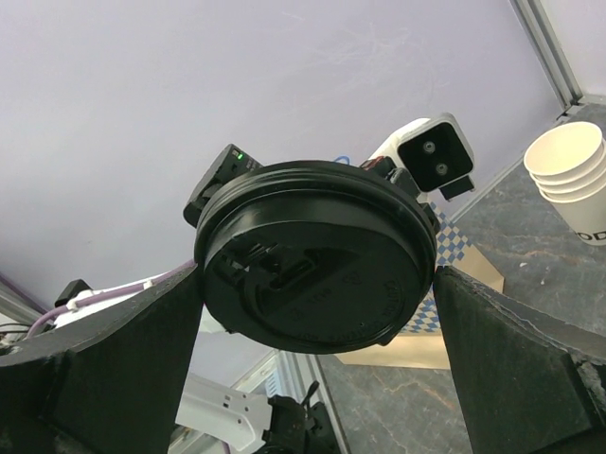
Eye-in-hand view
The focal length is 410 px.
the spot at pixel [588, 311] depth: 50 centimetres
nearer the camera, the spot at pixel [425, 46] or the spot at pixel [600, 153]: the spot at pixel [600, 153]
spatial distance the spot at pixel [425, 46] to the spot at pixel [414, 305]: 69 centimetres
